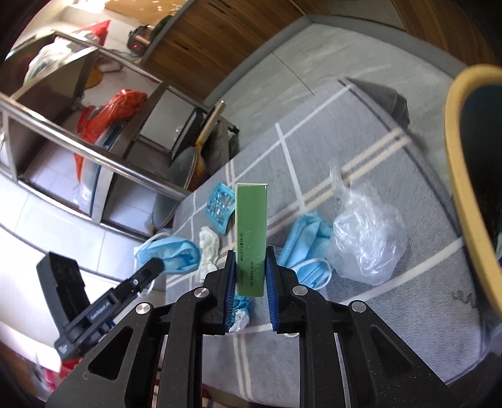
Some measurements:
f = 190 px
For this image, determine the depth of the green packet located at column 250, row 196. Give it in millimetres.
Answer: 103
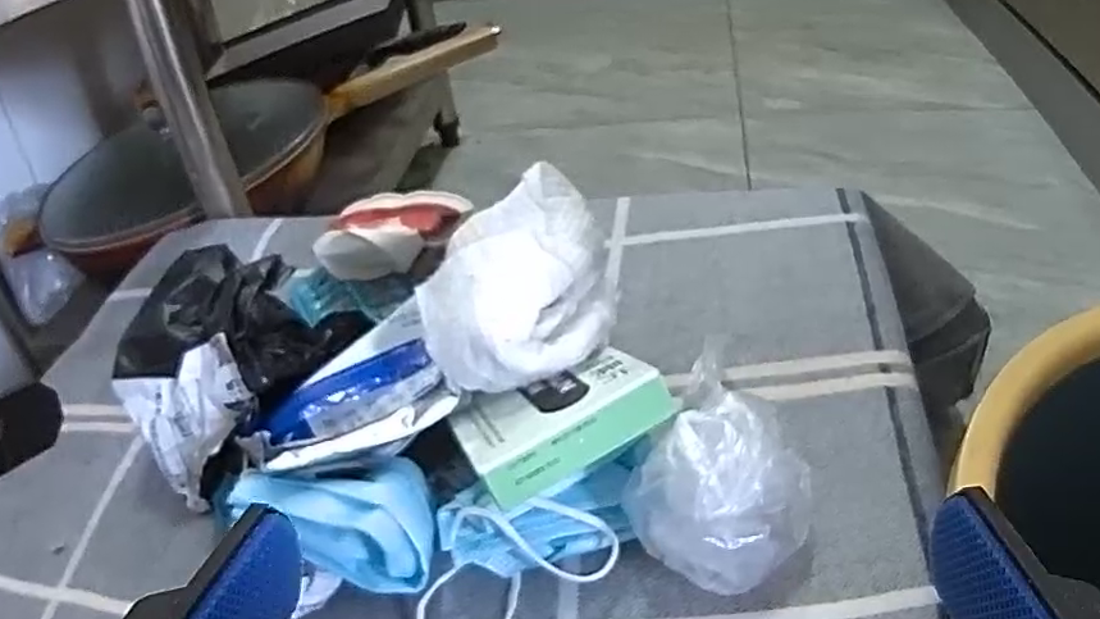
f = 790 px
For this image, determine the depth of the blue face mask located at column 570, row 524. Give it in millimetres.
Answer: 273
